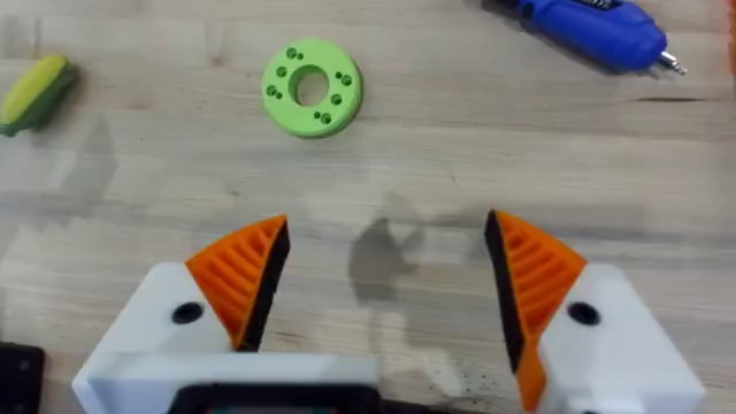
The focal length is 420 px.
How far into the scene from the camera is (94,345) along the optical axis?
1.362 feet

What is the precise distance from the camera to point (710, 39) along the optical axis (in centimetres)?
35.4

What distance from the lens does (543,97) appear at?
1.212 ft

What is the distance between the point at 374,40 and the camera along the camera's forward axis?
391mm

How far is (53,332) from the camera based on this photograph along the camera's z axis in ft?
1.383

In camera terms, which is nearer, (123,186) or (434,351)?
(434,351)

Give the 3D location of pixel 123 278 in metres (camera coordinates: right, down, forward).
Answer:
(-0.247, 0.077, 0.414)

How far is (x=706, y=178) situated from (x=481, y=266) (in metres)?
0.199

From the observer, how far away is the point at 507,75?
1.228 feet

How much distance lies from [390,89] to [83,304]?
1.214 ft

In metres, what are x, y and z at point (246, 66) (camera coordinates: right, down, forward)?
(-0.123, -0.131, 0.407)

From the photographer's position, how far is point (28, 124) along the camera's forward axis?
0.410 metres

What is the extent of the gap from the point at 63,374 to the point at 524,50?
54.1 centimetres

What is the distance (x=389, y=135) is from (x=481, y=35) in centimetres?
12.2

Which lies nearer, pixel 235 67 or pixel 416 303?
pixel 416 303

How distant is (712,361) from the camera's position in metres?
0.342

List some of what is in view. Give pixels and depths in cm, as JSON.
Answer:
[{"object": "green disc", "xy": [311, 87], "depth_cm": 39.6}]
